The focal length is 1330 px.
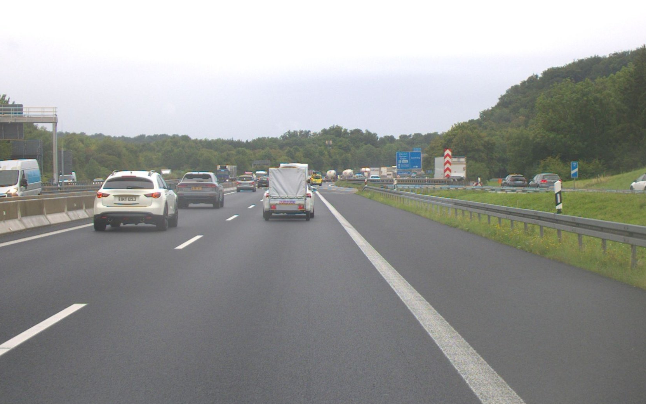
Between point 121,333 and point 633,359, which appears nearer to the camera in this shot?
point 633,359

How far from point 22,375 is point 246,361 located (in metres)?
1.86

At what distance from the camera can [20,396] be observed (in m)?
9.21

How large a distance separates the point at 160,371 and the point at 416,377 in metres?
2.02

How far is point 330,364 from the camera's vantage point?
1062 centimetres

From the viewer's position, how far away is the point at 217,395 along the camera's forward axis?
9144 millimetres

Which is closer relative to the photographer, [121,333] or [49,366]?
[49,366]

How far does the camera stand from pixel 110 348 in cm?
1170

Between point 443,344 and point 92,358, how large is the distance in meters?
3.06

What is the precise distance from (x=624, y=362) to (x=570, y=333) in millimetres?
1997

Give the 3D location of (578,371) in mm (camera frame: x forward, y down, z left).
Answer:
(10449, 1319, -2005)

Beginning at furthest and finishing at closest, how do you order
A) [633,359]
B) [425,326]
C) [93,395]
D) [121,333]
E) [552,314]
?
[552,314], [425,326], [121,333], [633,359], [93,395]

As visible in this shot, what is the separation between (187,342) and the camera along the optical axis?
12.2 m

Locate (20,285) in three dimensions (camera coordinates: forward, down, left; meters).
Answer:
(18.06, 1.13, 4.10)

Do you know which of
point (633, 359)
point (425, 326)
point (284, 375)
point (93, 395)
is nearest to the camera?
point (93, 395)

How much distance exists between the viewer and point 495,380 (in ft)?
32.7

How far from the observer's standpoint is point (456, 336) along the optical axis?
12.6m

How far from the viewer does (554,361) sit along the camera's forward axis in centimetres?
1076

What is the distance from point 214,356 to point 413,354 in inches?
66.5

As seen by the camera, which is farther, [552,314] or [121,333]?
[552,314]

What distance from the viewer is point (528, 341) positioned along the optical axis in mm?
12165

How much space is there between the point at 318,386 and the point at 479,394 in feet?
3.76

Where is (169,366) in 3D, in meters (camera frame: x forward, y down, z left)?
(10.61, 1.30, 1.23)
